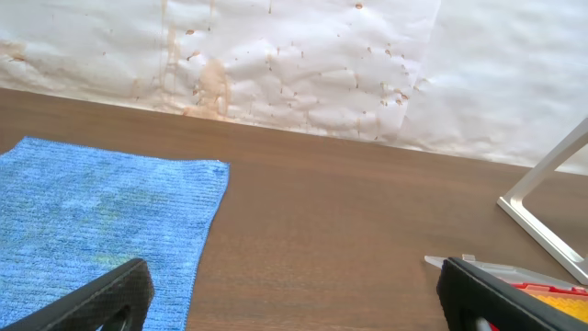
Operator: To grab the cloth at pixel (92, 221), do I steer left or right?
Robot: left
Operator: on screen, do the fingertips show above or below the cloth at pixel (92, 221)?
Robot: below
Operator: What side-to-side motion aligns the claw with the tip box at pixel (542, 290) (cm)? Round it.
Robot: right 22
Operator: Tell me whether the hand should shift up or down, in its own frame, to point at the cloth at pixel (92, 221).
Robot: down
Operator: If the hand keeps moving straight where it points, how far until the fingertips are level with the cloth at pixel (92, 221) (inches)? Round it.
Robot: 7
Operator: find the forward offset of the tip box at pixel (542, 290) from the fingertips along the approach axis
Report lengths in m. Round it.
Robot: 0.13
